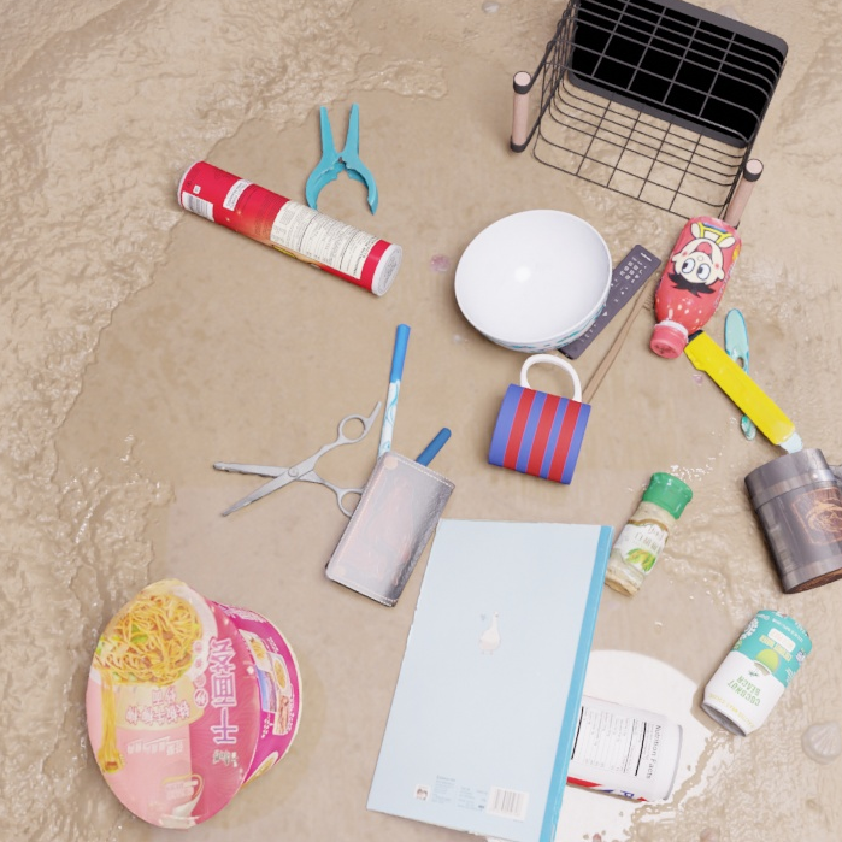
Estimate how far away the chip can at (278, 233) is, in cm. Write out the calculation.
Edges: (181, 178), (396, 274)
True size across the view ≈ 22.6 cm
Apparent size = √((396 - 181)² + (274 - 178)²) = 235 px
Focal length ≈ 1110 px
Depth = focal length × true size / apparent size = 1110 × 22.6 / 235 = 106.7 cm
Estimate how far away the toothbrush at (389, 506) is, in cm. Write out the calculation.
Edges: (441, 429), (364, 586)
True size across the view ≈ 15.7 cm
Apparent size = √((441 - 364)² + (586 - 429)²) = 175 px
Depth = focal length × true size / apparent size = 1110 × 15.7 / 175 = 99.6 cm
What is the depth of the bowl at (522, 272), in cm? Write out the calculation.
Edges: (452, 282), (610, 282)
True size across the view ≈ 14.7 cm
Apparent size = 610 - 452 = 158 px
Depth = focal length × true size / apparent size = 1110 × 14.7 / 158 = 103.3 cm
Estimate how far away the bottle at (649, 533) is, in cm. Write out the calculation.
Edges: (676, 476), (613, 589)
True size across the view ≈ 11.5 cm
Apparent size = √((676 - 613)² + (589 - 476)²) = 129 px
Depth = focal length × true size / apparent size = 1110 × 11.5 / 129 = 99.0 cm
